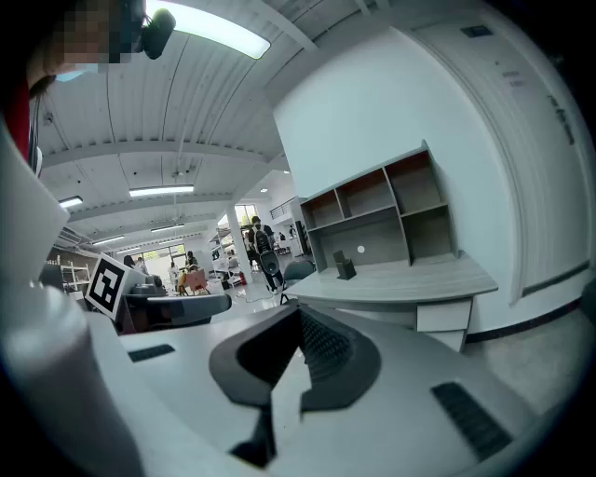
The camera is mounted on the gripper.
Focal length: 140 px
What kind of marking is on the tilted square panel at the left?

It has a blocky black-and-white marker pattern, like a simple square code.

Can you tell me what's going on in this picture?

A fisheye view past a dark gripper shows a tilted room with a desk and shelves against a pale wall, and people in a busy workspace in the background.

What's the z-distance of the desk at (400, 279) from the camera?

0.545 metres

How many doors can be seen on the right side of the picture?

One door

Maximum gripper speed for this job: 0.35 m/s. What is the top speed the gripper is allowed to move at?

0.35 m/s

